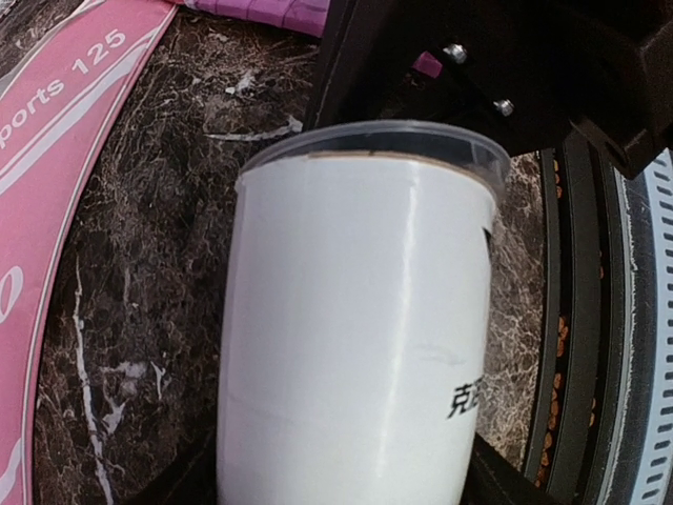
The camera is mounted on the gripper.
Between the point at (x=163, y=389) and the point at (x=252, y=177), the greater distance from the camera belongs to the point at (x=163, y=389).
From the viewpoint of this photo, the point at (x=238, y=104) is 0.180 m away.
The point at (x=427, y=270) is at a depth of 0.053 m.
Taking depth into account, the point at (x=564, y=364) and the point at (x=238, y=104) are 0.220 m apart.
